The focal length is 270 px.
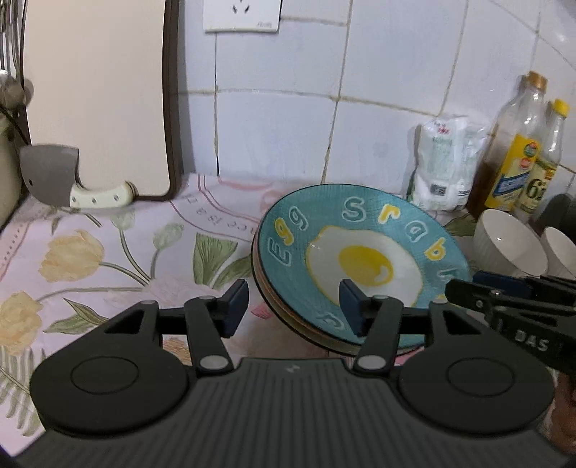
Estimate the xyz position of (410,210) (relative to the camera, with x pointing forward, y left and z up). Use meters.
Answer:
(0.246, -0.118, 0.012)

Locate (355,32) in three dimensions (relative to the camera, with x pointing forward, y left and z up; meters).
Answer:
(0.249, -0.076, 0.219)

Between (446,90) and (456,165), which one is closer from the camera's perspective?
(446,90)

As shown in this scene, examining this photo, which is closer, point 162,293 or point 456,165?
point 162,293

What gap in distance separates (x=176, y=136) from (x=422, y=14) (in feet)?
1.144

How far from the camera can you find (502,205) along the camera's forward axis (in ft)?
1.089

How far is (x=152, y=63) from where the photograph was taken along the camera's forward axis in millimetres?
230

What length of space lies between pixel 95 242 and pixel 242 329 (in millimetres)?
206

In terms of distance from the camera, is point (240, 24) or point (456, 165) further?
point (456, 165)

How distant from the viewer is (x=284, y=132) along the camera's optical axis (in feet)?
1.106

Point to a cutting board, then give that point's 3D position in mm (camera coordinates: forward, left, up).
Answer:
(97, 97), at (242, 237, 153)

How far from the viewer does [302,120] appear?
1.071 feet

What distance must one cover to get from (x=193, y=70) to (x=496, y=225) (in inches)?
17.20

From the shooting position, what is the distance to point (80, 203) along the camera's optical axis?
0.949 ft

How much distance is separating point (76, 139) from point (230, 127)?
223 mm

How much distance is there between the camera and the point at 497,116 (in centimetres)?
29.9

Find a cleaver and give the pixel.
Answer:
[50,173]

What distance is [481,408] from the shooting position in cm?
3.6

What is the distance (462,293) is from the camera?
0.161 m
